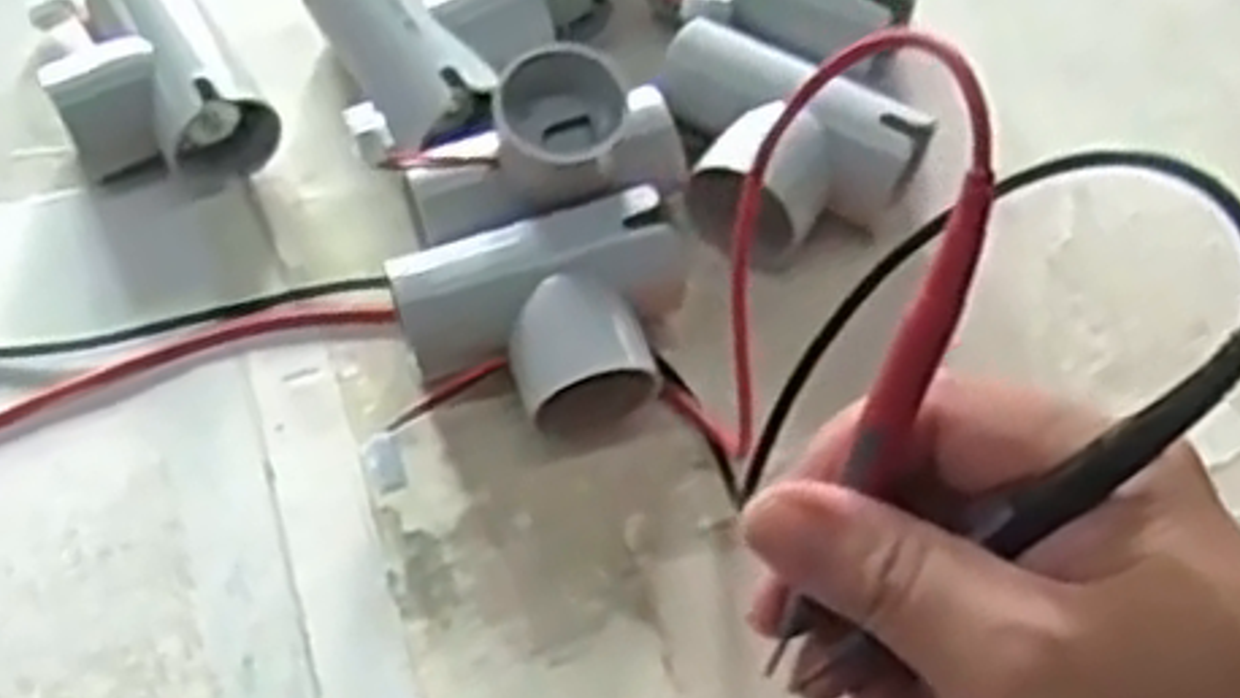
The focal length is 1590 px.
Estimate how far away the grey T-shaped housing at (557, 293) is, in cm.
41.7
